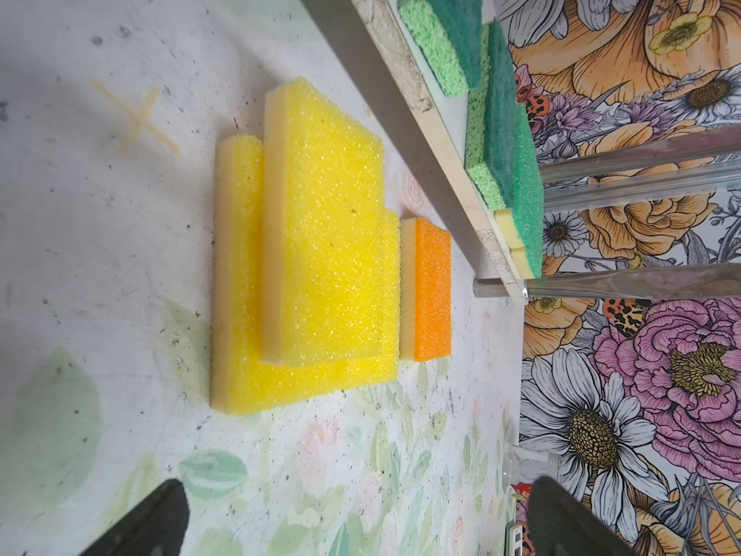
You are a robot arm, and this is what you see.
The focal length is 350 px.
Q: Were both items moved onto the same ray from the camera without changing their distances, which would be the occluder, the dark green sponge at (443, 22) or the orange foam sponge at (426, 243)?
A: the dark green sponge
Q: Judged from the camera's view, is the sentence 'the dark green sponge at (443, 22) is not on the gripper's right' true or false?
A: false
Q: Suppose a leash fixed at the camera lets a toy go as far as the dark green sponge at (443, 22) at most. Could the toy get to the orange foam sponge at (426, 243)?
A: no
